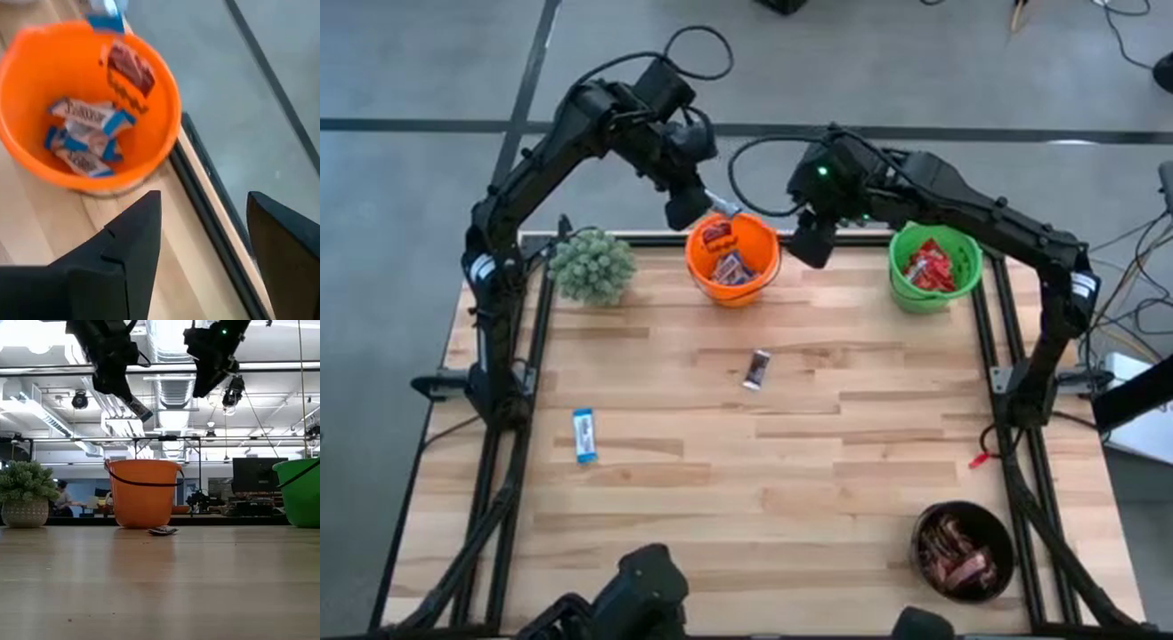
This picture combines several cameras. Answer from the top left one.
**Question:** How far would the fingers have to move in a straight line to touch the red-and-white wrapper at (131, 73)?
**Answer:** 26 centimeters.

